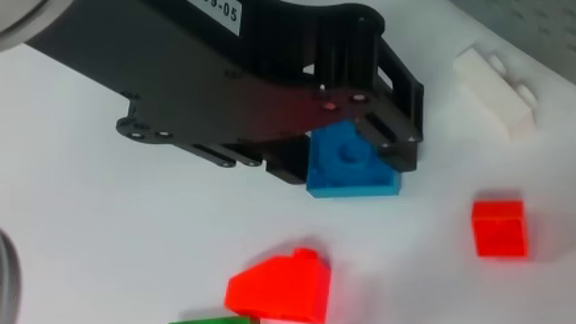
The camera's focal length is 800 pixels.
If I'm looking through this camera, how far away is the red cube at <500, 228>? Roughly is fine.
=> I'd estimate 0.26 metres.
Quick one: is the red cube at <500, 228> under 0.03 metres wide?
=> Yes
